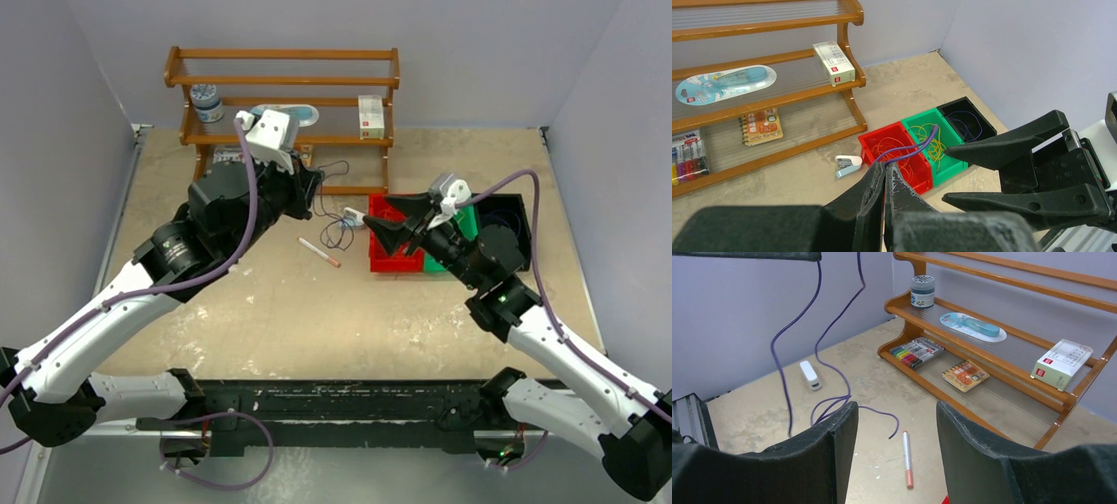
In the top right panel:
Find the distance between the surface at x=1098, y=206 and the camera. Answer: ~158 millimeters
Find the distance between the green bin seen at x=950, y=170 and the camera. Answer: ~571 millimeters
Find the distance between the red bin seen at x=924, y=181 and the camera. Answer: ~545 millimeters
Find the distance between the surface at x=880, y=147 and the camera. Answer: ~566 millimeters
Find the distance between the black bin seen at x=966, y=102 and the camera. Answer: ~682 millimeters
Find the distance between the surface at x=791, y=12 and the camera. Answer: ~418 millimeters
